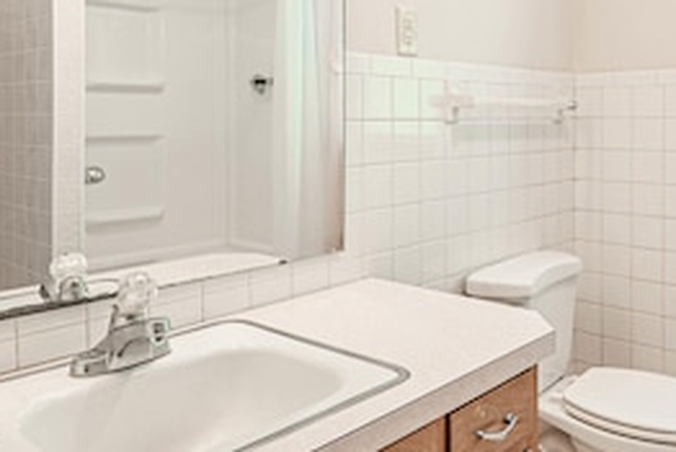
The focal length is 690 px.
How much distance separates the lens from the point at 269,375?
4.10 ft

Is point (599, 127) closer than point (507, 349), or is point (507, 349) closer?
point (507, 349)

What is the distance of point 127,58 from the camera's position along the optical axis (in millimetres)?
1280

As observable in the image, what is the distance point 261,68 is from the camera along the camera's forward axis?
1.47 metres

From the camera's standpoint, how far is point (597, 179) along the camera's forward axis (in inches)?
93.8

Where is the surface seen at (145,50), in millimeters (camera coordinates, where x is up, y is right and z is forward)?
(334, -350, 1303)

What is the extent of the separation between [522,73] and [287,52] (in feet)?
3.18

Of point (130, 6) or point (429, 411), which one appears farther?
point (130, 6)

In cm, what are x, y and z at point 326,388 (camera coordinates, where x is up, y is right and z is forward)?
(-25, -1, 114)

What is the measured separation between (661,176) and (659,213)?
0.41 ft

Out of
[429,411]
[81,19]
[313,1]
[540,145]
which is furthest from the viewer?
[540,145]

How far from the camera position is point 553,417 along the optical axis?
6.11 ft

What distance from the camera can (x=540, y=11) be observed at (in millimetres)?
2216

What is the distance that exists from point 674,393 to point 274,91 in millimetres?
1355

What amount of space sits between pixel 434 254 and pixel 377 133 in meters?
0.40

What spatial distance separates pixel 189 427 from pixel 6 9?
74cm

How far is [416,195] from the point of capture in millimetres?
1826

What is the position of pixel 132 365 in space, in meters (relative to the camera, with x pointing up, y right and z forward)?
(-0.21, -0.32, 1.17)

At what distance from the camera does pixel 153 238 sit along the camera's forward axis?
4.47 feet

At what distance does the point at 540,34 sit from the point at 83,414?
1801 millimetres

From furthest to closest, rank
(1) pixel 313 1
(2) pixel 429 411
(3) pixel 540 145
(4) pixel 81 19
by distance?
1. (3) pixel 540 145
2. (1) pixel 313 1
3. (4) pixel 81 19
4. (2) pixel 429 411

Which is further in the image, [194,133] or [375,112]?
[375,112]

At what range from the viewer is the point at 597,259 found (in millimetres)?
2418
